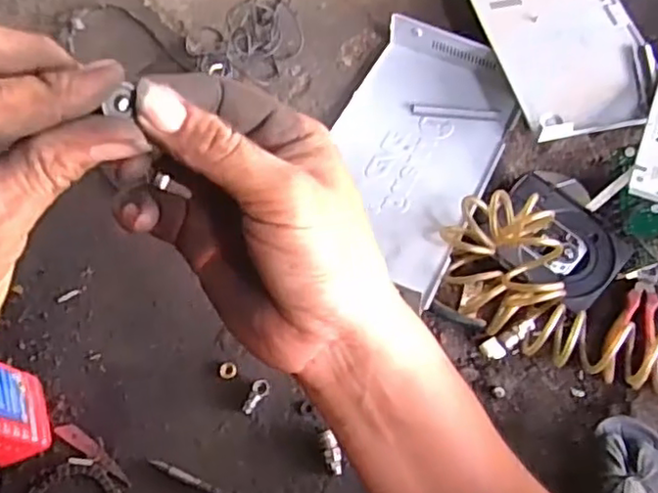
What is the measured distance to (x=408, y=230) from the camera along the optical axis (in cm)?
85.1

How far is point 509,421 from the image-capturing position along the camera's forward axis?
76.1 centimetres

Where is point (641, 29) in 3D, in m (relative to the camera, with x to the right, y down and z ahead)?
(0.480, -0.331, 0.944)

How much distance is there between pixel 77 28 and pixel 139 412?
612 millimetres

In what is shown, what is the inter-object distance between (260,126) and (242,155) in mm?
36

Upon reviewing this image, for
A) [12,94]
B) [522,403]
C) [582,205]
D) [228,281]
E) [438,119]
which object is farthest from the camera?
[438,119]

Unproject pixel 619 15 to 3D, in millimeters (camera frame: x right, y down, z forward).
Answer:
(448, -355, 953)

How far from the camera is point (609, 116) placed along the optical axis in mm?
865

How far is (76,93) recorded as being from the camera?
0.232 metres

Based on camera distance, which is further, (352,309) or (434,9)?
(434,9)

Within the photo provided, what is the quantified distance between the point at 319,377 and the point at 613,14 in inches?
35.47

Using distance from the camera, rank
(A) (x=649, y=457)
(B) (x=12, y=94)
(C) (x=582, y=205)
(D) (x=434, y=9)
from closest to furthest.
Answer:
(B) (x=12, y=94) → (A) (x=649, y=457) → (C) (x=582, y=205) → (D) (x=434, y=9)

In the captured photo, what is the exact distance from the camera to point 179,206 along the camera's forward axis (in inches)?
12.25

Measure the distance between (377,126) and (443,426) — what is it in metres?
0.690

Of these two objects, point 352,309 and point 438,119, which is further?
point 438,119

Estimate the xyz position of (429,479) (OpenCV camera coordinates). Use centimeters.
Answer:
(5.0, 11.3, 30.6)

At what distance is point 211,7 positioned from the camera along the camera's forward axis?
107.3 centimetres

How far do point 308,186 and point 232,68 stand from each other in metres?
0.791

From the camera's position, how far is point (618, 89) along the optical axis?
0.887 m

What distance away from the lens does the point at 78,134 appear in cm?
24.0

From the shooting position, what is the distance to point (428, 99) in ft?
3.152

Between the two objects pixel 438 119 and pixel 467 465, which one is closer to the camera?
pixel 467 465

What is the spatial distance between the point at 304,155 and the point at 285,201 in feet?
0.119
